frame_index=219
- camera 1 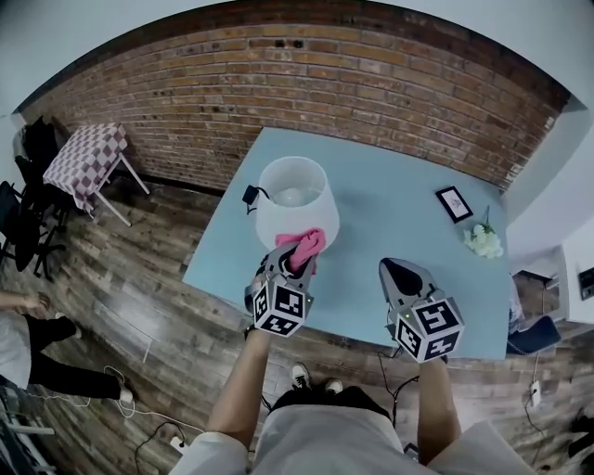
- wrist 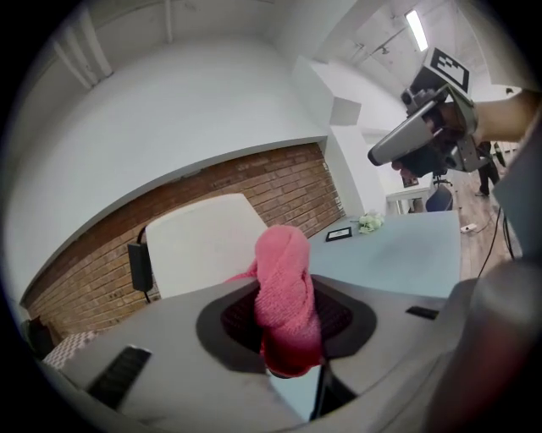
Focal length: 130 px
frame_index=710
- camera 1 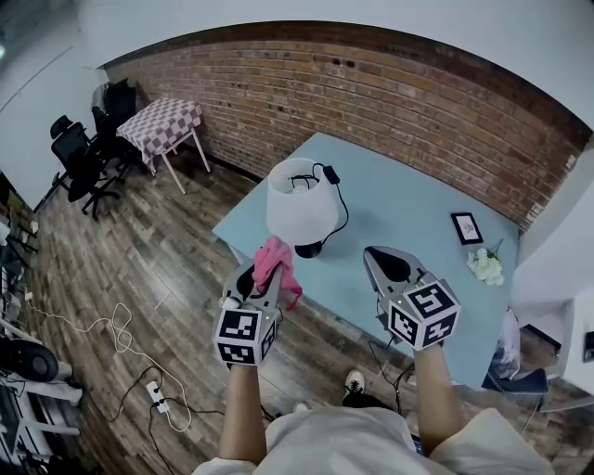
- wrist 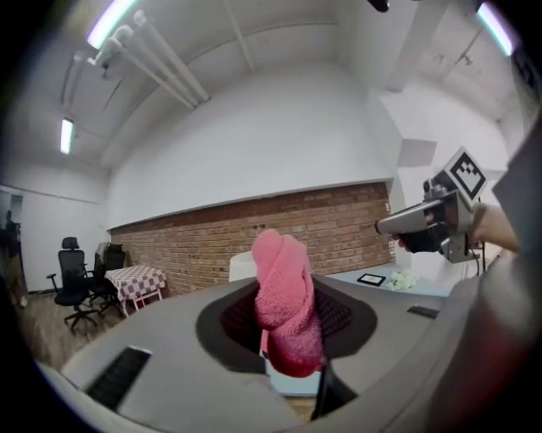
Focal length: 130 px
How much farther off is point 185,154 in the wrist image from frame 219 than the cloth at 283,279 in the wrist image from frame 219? 42.1 centimeters
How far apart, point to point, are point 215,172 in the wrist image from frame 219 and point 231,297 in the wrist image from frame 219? 75.4 centimeters
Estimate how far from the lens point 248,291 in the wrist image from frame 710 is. 8.1 centimeters
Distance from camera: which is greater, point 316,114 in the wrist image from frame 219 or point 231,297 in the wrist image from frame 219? point 316,114 in the wrist image from frame 219
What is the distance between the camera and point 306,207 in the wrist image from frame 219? 88.7 centimeters
